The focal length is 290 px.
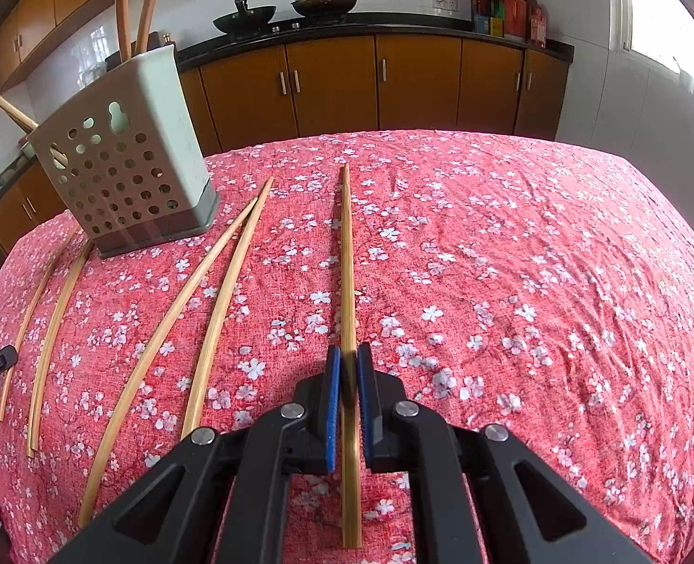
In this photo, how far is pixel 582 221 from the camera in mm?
188

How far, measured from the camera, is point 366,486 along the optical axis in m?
0.092

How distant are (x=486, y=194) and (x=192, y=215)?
231 millimetres

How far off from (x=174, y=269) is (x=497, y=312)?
0.204 m

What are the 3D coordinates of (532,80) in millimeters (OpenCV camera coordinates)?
(972, -1062, 1006)

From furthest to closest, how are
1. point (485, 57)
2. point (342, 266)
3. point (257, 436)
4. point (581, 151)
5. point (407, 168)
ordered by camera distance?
1. point (485, 57)
2. point (581, 151)
3. point (407, 168)
4. point (342, 266)
5. point (257, 436)

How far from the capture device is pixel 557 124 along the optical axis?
47.75 inches

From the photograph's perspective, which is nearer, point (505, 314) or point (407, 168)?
point (505, 314)

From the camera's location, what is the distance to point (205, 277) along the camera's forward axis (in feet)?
0.555

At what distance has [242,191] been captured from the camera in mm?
231

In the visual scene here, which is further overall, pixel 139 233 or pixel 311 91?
pixel 311 91

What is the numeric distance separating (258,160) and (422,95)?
3.944ft

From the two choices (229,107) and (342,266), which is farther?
(229,107)

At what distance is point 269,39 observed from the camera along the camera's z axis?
82.7 cm

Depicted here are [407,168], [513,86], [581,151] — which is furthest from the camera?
[513,86]

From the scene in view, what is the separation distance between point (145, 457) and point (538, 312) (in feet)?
0.717

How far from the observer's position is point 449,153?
0.261 metres

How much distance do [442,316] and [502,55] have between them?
1535 mm

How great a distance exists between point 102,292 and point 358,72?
1253 mm

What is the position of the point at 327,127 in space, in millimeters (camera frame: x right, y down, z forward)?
(-90, -707, 1194)

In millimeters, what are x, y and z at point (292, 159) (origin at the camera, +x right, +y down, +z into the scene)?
(-53, -120, 264)

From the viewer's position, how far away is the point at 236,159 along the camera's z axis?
0.277m

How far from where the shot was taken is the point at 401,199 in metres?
0.208
